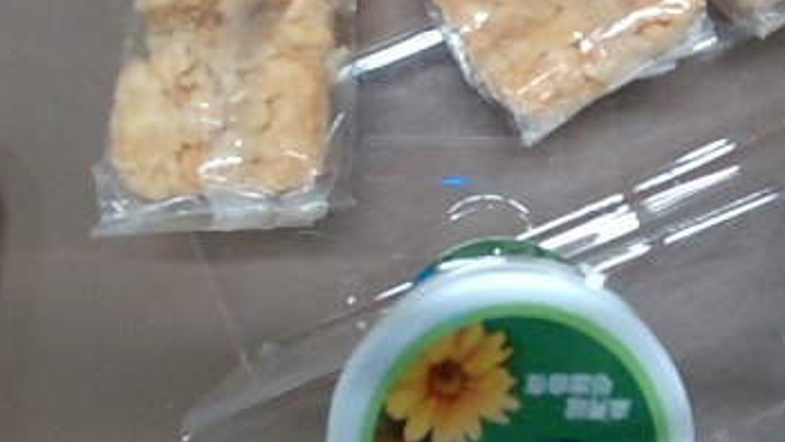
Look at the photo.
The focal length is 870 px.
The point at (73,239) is 0.0 cm above the table.
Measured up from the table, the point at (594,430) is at 17.1 cm.
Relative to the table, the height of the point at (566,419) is 17.1 cm.
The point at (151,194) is 5.4 cm above the table.
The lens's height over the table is 29.8 cm.
